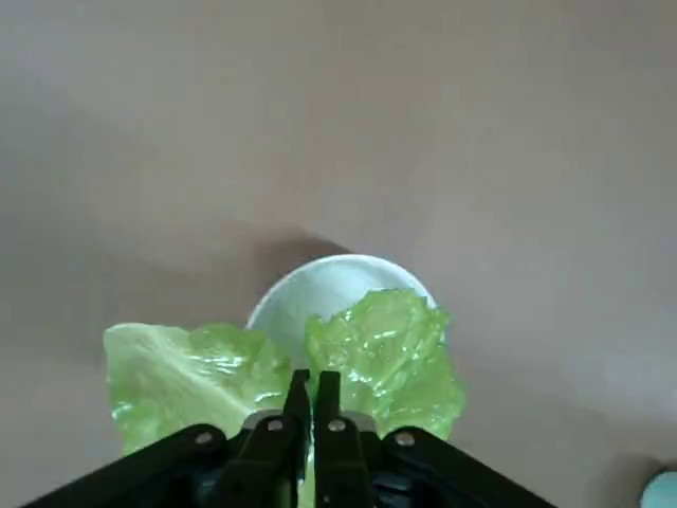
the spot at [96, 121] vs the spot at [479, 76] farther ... The spot at [479, 76].
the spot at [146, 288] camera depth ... 24.2 centimetres.
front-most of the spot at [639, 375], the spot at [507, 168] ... The spot at [507, 168].
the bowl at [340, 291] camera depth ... 25.9 centimetres.
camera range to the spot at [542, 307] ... 30.6 centimetres.
